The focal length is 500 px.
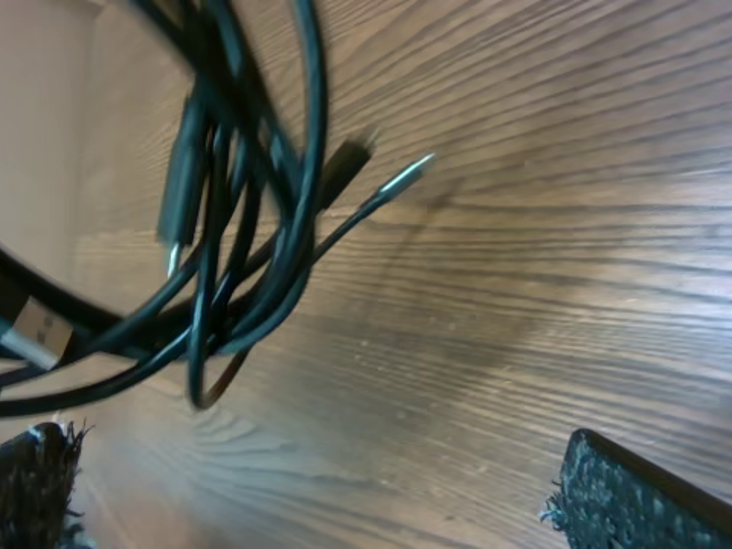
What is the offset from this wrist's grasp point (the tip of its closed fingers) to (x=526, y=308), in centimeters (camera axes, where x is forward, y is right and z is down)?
(13.8, 8.1, -1.9)

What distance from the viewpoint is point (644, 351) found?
0.651 ft

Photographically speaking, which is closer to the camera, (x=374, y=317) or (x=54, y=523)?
(x=54, y=523)

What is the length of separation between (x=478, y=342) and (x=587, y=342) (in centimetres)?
5.2

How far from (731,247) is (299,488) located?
283 millimetres

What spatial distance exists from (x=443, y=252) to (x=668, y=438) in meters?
0.13

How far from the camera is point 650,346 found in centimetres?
19.7

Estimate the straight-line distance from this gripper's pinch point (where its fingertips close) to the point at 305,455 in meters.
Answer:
0.26

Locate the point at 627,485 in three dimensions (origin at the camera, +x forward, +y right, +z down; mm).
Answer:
(79, 40, 32)

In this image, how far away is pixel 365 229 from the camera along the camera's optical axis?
1.016ft

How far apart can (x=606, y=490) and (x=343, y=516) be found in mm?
258

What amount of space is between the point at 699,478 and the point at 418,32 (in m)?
0.25

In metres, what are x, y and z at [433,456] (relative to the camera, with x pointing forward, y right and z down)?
(0.264, 0.035, 0.096)

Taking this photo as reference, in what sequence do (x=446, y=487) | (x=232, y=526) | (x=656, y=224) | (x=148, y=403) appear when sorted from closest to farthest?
1. (x=656, y=224)
2. (x=446, y=487)
3. (x=232, y=526)
4. (x=148, y=403)

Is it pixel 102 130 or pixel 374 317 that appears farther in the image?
pixel 102 130

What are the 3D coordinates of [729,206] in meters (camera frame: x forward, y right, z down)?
(0.183, 0.127, -0.024)

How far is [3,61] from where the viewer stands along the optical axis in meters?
0.72

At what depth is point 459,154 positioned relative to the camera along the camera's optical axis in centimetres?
26.3

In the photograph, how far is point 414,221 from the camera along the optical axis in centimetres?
28.2

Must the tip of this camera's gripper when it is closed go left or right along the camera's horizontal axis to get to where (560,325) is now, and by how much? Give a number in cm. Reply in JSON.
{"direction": "right", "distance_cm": 9.2}

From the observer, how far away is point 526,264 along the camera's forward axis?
23.4 cm

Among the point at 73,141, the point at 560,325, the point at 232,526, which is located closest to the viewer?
the point at 560,325

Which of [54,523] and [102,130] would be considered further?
[102,130]

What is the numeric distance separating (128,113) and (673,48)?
0.65 metres

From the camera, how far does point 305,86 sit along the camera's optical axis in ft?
1.19

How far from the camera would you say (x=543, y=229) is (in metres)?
0.23

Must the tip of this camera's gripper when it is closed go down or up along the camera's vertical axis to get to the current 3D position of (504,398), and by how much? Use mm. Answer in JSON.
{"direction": "down", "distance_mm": 24}
